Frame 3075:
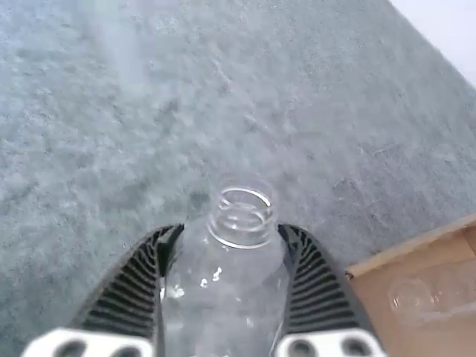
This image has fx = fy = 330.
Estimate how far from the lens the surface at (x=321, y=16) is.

39.0 centimeters

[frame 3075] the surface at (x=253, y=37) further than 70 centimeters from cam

No

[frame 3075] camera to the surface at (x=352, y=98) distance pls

35.1 centimeters

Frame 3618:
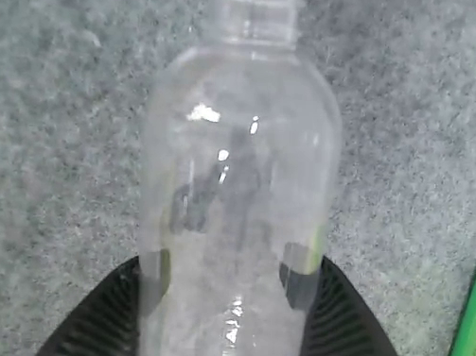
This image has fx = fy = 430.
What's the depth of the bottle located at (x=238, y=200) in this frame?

15.4 centimeters

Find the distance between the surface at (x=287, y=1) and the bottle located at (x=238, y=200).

7.3 centimeters

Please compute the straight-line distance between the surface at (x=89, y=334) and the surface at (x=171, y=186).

6.7 centimeters

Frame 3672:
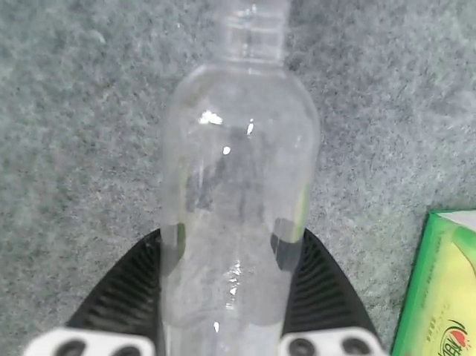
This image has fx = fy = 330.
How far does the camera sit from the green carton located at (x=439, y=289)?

19.6 centimeters

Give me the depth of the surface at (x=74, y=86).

14.0 centimeters

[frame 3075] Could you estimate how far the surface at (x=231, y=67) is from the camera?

33.5 centimeters

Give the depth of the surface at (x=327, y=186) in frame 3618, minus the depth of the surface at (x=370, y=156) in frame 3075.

-15.2 centimeters

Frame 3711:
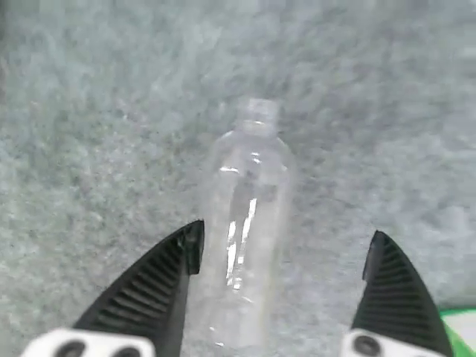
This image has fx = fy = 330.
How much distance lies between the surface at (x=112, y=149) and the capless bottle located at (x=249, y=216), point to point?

7.6 centimeters

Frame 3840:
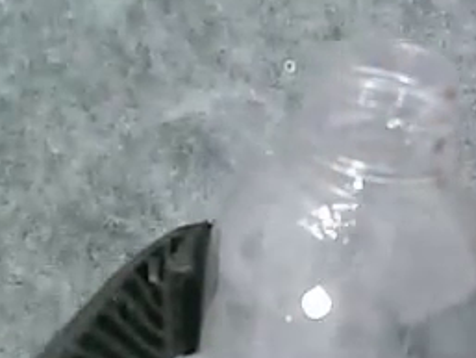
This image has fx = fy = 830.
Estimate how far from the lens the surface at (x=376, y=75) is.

15.5 centimeters

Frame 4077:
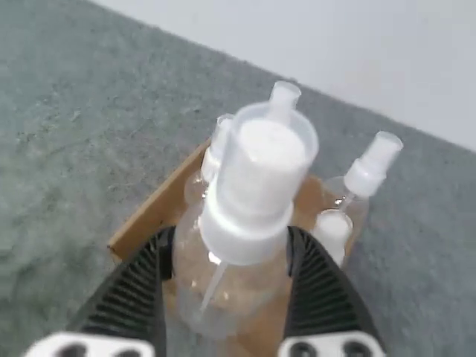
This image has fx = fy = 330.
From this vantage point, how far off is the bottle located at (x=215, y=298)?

13.2 centimeters

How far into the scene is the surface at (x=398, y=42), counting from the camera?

43.1 centimeters

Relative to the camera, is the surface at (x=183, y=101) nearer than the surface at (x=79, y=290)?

No

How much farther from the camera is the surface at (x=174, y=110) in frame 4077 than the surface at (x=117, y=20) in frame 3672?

27.6 centimeters

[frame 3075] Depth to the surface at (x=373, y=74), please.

37.2 centimeters

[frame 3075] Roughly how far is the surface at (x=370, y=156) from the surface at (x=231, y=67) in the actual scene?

16.2 centimeters

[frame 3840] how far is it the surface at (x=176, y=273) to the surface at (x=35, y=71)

7.8 centimeters

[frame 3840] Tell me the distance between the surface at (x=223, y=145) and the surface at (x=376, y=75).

4.2 centimeters

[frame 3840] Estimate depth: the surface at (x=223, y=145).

18.3 centimeters

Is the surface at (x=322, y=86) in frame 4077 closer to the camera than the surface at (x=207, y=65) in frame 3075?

No

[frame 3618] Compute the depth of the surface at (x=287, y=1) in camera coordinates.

15.3 centimeters

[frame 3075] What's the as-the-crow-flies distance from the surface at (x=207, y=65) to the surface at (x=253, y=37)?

6.5 centimeters

